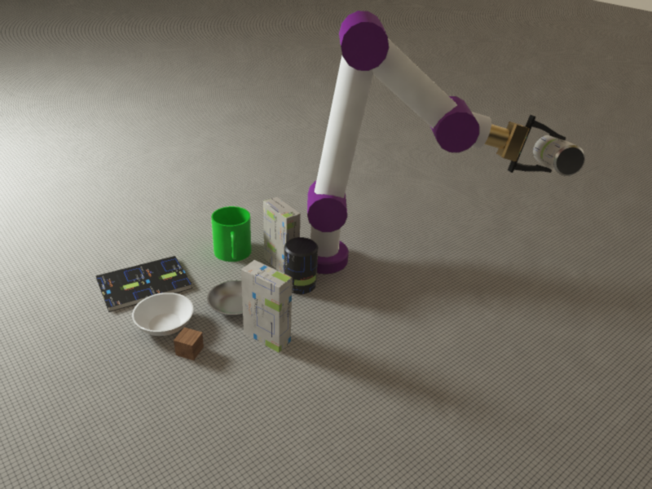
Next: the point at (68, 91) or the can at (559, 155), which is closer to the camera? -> The can at (559, 155).
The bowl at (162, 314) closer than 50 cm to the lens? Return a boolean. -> False
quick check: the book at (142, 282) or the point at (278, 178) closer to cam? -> Should be the book at (142, 282).
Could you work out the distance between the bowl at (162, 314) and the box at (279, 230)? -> About 31 cm, straight-line.
